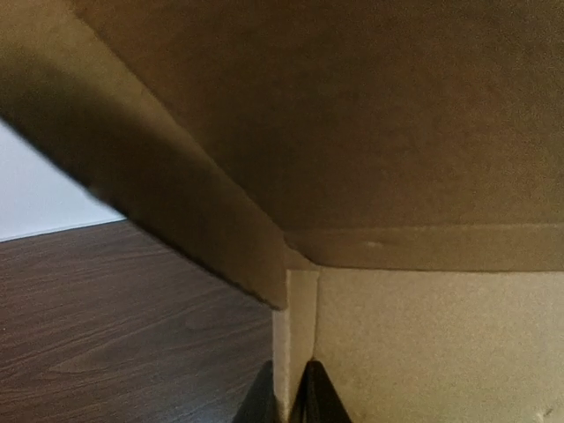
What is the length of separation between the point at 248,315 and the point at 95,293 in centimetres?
20.7

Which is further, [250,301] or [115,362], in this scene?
[250,301]

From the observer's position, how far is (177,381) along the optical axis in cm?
25.8

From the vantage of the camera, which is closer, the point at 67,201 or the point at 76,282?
the point at 76,282

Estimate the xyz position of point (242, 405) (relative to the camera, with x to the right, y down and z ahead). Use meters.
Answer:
(-0.015, 0.048, 0.063)

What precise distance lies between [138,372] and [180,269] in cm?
18.0

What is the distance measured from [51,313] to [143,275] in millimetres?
143

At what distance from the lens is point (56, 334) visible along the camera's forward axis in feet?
0.770

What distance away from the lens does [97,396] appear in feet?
0.669

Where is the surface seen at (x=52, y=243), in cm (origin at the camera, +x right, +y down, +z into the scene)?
(-38.0, 4.5, 33.9)

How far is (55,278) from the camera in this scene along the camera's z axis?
0.960ft

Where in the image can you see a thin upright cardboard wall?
(300, 326)

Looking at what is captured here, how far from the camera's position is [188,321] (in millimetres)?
332

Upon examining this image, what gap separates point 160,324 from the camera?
1.020ft

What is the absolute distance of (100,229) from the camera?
1.353ft

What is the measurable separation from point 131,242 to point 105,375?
0.234 m

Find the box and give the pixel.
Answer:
[397, 132]

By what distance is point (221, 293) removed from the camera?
39.5cm

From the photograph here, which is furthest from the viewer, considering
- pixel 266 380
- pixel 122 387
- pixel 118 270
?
pixel 118 270
